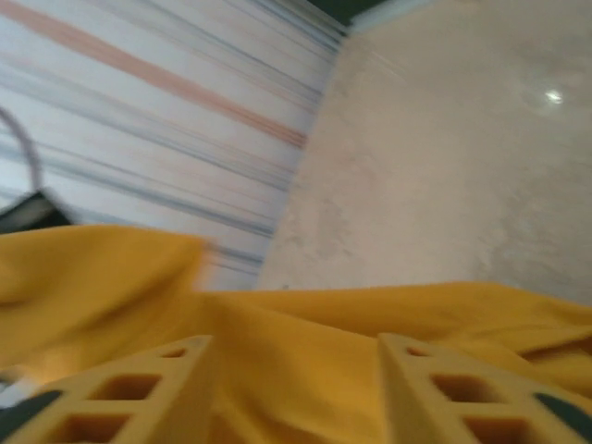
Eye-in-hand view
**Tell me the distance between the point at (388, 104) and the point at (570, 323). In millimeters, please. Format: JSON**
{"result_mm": 402}

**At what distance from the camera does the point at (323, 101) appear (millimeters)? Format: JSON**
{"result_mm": 767}

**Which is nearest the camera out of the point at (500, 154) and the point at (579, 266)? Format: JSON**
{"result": "point at (579, 266)"}

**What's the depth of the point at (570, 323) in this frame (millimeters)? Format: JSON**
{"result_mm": 257}

